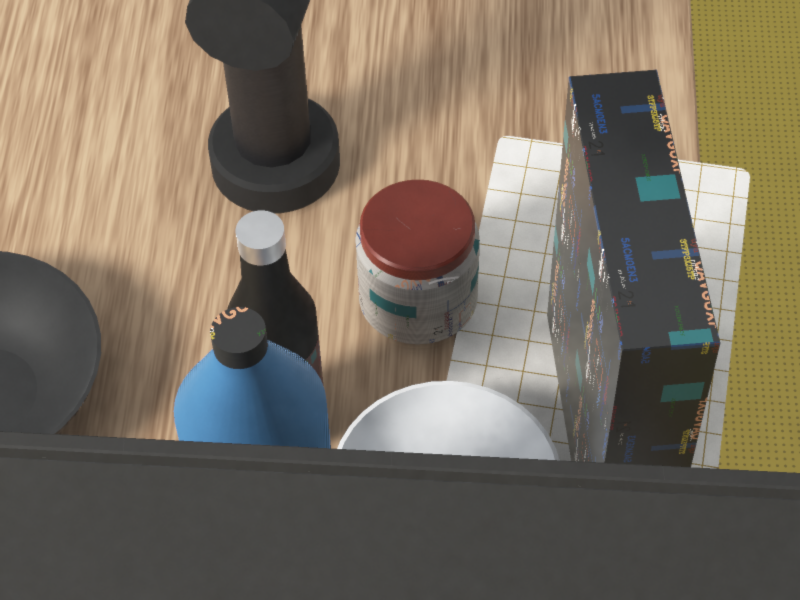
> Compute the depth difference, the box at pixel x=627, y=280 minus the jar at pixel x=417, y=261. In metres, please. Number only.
-0.22
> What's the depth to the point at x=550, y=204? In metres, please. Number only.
1.40
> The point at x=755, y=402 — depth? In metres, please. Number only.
2.27
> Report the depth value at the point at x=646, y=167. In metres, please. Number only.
1.07
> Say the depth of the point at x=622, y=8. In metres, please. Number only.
1.52
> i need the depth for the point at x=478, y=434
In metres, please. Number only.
1.26
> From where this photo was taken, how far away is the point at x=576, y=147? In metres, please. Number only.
1.11
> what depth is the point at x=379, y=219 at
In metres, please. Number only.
1.27
